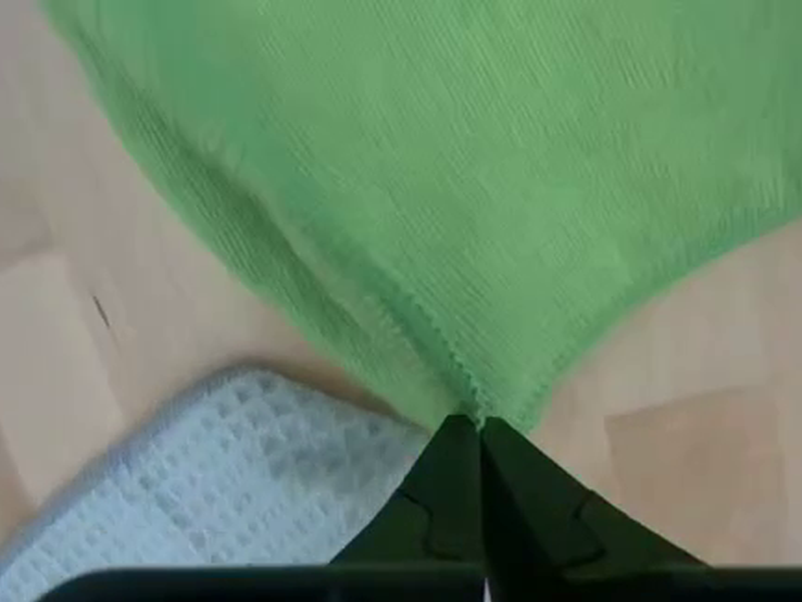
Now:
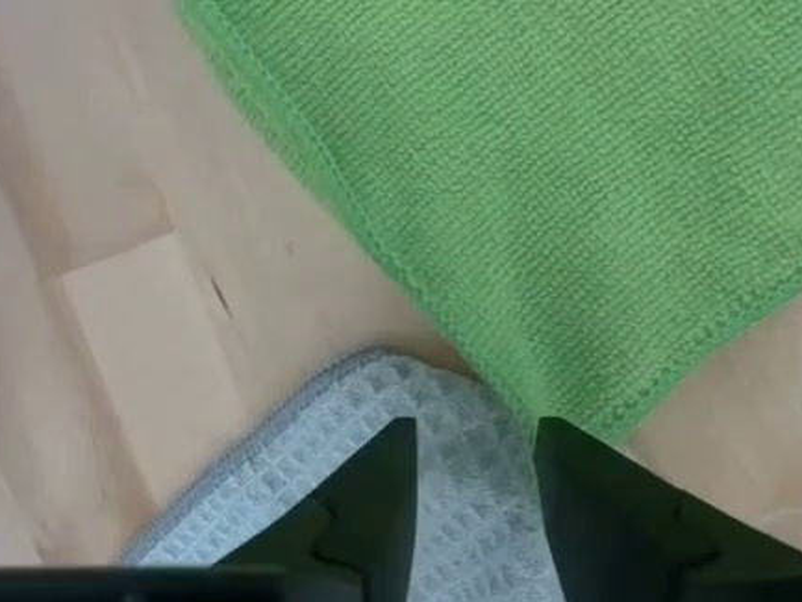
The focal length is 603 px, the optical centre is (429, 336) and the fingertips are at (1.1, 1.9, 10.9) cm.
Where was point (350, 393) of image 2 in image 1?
[219, 404]
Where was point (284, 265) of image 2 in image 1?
[160, 286]
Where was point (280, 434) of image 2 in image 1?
[155, 440]
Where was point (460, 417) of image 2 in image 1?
[312, 427]
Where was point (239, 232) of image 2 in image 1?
[119, 254]
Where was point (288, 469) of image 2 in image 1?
[162, 472]
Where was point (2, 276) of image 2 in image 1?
out of view
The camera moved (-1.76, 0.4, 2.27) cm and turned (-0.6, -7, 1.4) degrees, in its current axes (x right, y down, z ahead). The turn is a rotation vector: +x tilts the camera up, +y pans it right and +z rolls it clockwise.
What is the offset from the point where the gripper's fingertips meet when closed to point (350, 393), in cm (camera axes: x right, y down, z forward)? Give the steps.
In image 1: (219, 404)
Lens distortion: small
With the camera's turn undone = (219, 404) rotated by (0.6, 7, -1.4) degrees = (300, 399)
Parallax in x = 300 - 350 = -50 px
Pixels from centre = 300 - 429 = -129 px
Depth = (focal length · move right - pixels from centre · move ahead) / parallax = (603 · (-1.76) - (-129) · 2.27) / (-50) = (-1061.28 - (-292.83)) / (-50) = -768.45 / (-50) = 15.4 cm
Right of the camera = (x - centre x) · depth / focal length = (350 - 429) · 15.4 / 603 = -2.0 cm
Down from the camera = (y - centre y) · depth / focal length = (393 - 336) · 15.4 / 603 = 1.5 cm
From the fingertips = (right, down, depth) - fingertips = (-2.0, 1.5, 15.4) - (1.1, 1.9, 10.9) = (-3.1, -0.4, 4.5) cm
Between the fingers? no
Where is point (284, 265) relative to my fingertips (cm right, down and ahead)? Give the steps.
In image 1: (160, 286)
Lens distortion: small
With the camera's turn undone = (160, 286) rotated by (0.6, 7, -1.4) degrees = (243, 287)
Parallax in x = 243 - 284 = -41 px
Pixels from centre = 243 - 429 = -186 px
Depth = (focal length · move right - pixels from centre · move ahead) / parallax = (603 · (-1.76) - (-186) · 2.27) / (-41) = (-1061.28 - (-422.22)) / (-41) = -639.06 / (-41) = 15.6 cm
Right of the camera = (x - centre x) · depth / focal length = (284 - 429) · 15.6 / 603 = -3.8 cm
Down from the camera = (y - centre y) · depth / focal length = (265 - 336) · 15.6 / 603 = -1.8 cm
From the fingertips = (right, down, depth) - fingertips = (-3.8, -1.8, 15.6) - (1.1, 1.9, 10.9) = (-4.9, -3.7, 4.7) cm
Between the fingers? no
